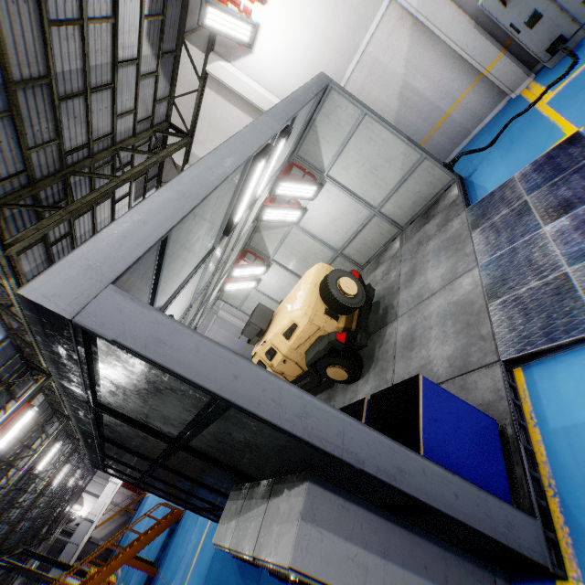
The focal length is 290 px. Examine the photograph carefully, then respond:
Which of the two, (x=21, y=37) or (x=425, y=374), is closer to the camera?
(x=425, y=374)

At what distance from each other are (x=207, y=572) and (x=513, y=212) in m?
12.1

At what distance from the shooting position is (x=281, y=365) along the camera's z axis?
24.8 ft

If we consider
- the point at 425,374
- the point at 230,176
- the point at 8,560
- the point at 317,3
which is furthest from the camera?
the point at 8,560

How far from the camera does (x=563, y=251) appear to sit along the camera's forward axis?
152 inches

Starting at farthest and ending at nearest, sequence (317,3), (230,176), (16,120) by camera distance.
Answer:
1. (317,3)
2. (16,120)
3. (230,176)

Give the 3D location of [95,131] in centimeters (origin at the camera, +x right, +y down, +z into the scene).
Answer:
(-550, -450, 816)

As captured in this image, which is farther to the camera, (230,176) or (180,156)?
(180,156)

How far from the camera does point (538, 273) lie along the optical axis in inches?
157

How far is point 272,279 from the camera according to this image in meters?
12.2

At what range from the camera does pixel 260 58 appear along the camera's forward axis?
885cm

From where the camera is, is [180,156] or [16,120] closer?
[16,120]

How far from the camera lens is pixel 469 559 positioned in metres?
2.59

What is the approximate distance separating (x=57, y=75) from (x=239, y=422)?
8376mm

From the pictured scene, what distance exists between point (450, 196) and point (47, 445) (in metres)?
22.1

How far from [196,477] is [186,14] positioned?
472 inches

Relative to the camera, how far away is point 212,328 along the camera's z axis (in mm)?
20281

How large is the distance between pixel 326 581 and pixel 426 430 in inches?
54.7

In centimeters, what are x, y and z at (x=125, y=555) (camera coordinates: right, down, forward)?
(-785, 1236, 1376)

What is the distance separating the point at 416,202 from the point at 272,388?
26.0 ft

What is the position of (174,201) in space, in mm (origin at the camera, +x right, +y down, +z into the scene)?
(-1069, -822, 2643)

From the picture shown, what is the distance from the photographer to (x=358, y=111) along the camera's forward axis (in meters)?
7.23

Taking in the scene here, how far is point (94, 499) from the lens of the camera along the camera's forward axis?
42.7 metres
